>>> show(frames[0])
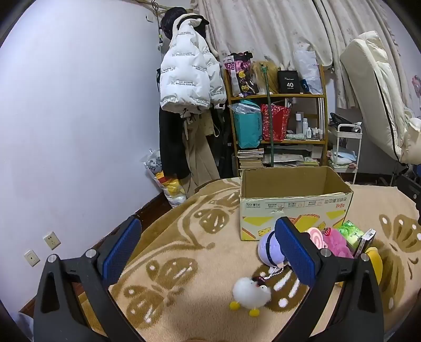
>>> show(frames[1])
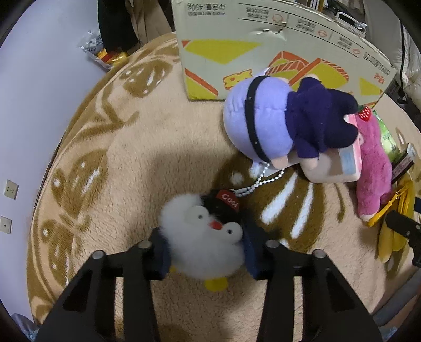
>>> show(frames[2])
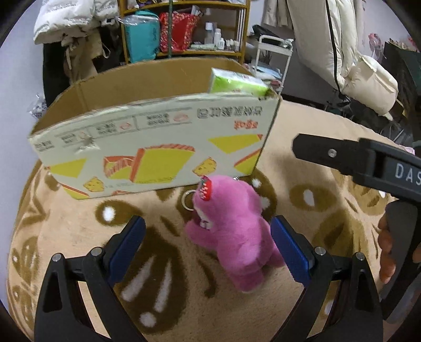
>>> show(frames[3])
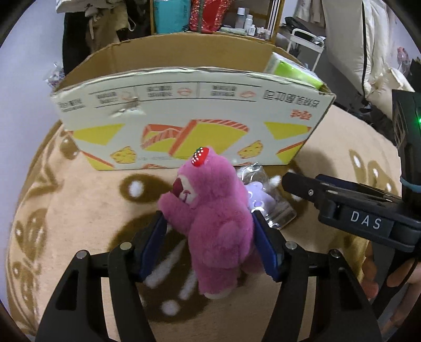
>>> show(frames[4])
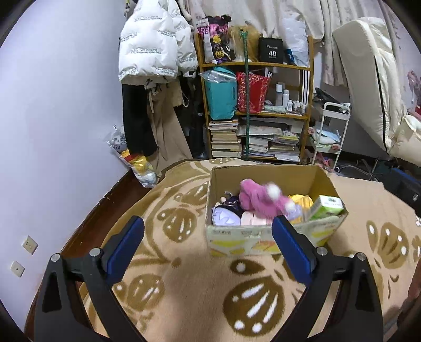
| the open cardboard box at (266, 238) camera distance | 224 mm |
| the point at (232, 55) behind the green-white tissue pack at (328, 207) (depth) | 610 mm |
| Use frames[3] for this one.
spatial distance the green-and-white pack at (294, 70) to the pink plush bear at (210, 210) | 130 mm |
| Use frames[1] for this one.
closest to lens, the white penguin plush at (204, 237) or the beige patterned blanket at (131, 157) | The white penguin plush |
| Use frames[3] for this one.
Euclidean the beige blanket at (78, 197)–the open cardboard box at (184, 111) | 161 mm |
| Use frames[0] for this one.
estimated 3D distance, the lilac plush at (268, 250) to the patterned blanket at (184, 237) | 213 mm |
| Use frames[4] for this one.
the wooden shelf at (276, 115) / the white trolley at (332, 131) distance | 410 mm |
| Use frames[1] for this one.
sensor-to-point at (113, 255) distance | 69 mm |
